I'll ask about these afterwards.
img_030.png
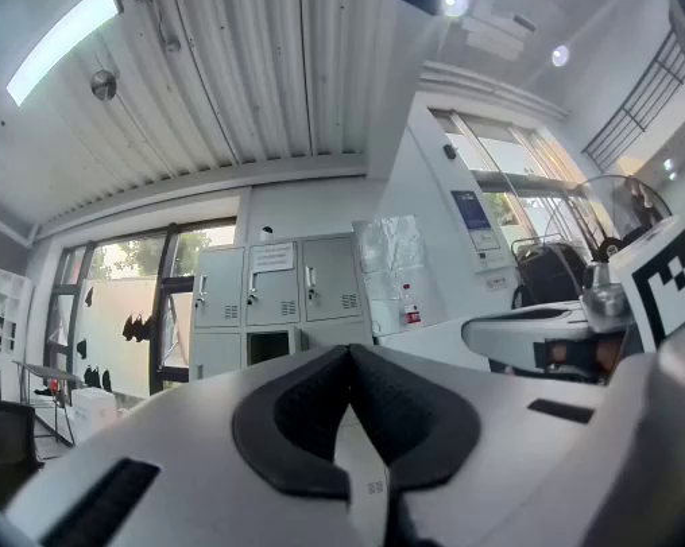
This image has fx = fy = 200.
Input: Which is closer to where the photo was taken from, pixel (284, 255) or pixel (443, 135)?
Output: pixel (284, 255)
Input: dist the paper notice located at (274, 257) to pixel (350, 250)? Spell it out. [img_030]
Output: forty centimetres
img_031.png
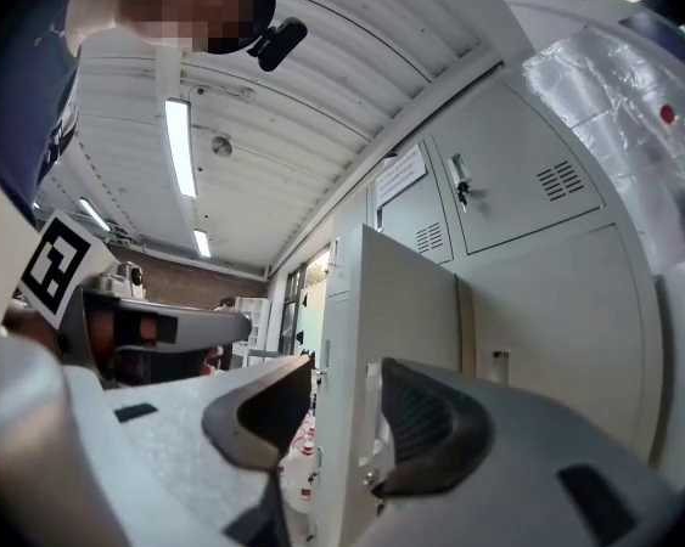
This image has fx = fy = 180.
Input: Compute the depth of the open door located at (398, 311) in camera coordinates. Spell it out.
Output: twenty centimetres
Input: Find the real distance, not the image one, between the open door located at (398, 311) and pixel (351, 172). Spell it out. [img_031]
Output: one hundred ninety-one centimetres
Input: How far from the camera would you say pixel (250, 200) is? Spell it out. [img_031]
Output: two hundred thirty-nine centimetres
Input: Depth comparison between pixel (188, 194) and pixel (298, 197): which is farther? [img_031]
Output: pixel (298, 197)
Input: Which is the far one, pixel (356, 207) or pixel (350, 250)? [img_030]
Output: pixel (356, 207)
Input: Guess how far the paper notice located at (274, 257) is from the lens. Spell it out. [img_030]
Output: one hundred four centimetres
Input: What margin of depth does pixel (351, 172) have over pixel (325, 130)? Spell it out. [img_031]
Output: thirty-two centimetres
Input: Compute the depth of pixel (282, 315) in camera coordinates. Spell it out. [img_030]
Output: ninety-four centimetres
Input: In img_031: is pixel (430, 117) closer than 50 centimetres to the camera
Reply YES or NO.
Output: NO
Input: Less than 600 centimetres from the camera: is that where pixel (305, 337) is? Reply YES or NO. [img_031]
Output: YES
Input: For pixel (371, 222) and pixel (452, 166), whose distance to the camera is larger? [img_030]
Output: pixel (452, 166)
